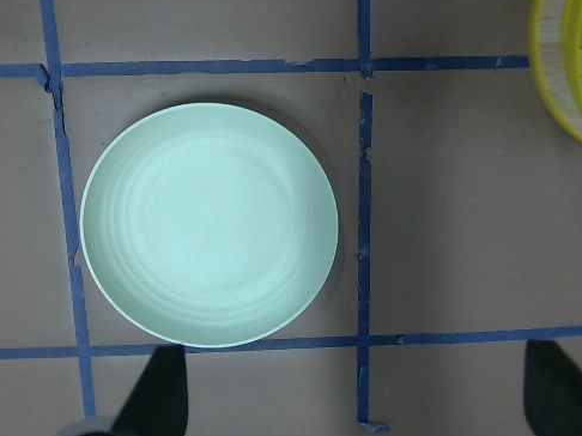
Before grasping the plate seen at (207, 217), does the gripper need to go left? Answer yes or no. Yes
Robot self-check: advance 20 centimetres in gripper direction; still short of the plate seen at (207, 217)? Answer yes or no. Yes
